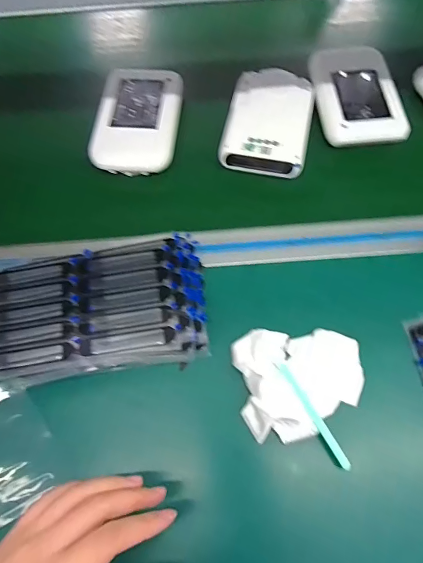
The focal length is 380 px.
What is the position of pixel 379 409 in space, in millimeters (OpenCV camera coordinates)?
(224, 171, 512)

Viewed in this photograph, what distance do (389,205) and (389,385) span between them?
0.25m

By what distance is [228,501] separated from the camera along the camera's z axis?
546 millimetres

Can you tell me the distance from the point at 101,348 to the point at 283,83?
1.275 feet

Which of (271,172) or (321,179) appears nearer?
(271,172)

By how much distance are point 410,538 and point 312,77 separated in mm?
562

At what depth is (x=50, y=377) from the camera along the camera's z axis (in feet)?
1.05

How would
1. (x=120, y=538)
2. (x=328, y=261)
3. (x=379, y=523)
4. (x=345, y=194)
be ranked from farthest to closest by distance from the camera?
(x=345, y=194)
(x=379, y=523)
(x=328, y=261)
(x=120, y=538)

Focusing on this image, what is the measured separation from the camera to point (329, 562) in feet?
1.57

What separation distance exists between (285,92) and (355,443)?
0.47 meters

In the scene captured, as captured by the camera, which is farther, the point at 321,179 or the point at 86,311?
the point at 321,179

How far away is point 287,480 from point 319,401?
0.905 feet

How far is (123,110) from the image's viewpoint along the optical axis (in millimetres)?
463

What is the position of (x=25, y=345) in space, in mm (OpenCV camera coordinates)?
(-155, 54, 320)

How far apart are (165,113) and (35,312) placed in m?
0.28

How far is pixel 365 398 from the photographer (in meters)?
0.53

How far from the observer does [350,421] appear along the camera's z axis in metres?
0.53

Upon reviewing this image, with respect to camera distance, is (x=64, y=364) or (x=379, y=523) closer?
(x=64, y=364)

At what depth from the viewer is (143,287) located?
0.34 m

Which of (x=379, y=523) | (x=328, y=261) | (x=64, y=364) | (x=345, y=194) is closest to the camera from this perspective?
(x=64, y=364)

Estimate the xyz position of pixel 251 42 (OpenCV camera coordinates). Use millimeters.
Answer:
(90, -544, 871)

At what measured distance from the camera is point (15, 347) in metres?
0.32

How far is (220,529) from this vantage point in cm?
53.1
